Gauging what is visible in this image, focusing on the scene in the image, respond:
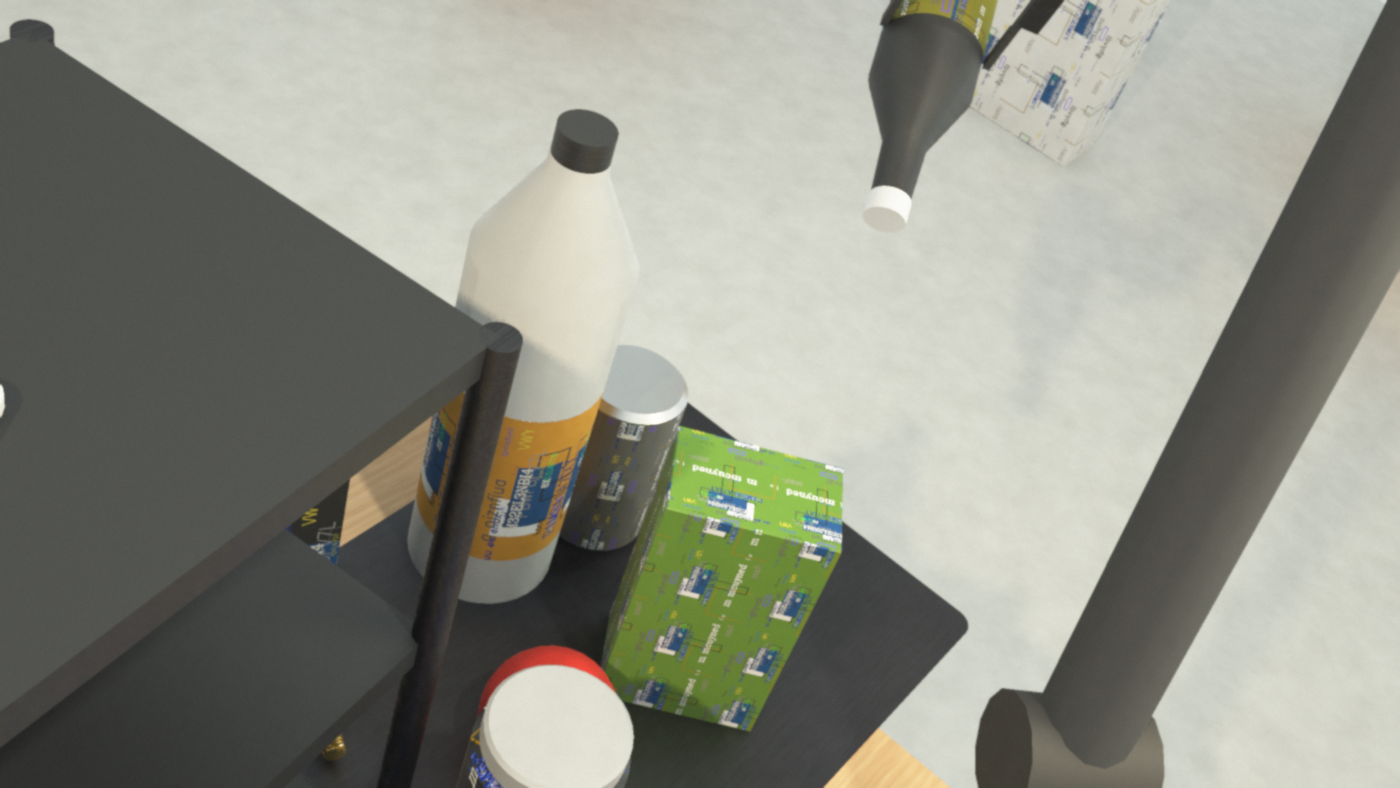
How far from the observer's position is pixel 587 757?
65.7 cm

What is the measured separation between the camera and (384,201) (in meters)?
2.61

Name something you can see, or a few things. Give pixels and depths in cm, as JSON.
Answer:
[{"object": "can", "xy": [625, 450], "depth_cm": 87.2}, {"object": "box", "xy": [722, 578], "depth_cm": 78.3}]

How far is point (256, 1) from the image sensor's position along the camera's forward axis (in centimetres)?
294.6

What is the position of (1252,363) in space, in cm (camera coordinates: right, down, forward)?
(22.2, -1.2, 60.4)

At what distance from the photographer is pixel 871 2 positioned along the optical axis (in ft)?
11.96

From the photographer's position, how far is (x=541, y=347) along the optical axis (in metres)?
0.75

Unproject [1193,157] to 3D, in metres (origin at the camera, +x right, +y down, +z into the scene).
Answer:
(1.156, -0.554, 3.516)

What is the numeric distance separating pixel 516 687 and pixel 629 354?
0.27 metres

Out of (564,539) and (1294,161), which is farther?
(1294,161)

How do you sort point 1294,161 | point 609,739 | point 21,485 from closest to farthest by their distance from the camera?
point 21,485 < point 609,739 < point 1294,161

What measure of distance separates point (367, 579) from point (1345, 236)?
1.843ft

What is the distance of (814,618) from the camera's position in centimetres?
94.6

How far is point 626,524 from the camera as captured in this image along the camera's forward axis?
92.4 cm

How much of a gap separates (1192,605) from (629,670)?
321 millimetres

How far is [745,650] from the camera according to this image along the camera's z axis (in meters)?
0.82

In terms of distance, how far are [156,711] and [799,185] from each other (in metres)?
2.51
